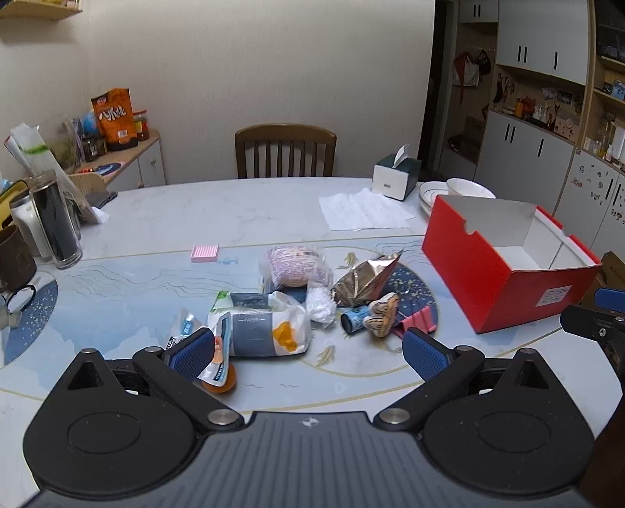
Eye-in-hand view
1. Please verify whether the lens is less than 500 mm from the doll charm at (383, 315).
Yes.
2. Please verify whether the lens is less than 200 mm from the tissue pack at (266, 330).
No.
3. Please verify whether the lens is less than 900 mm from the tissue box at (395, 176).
Yes.
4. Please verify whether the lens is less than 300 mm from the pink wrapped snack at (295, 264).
No.
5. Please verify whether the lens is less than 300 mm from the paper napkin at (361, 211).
No.
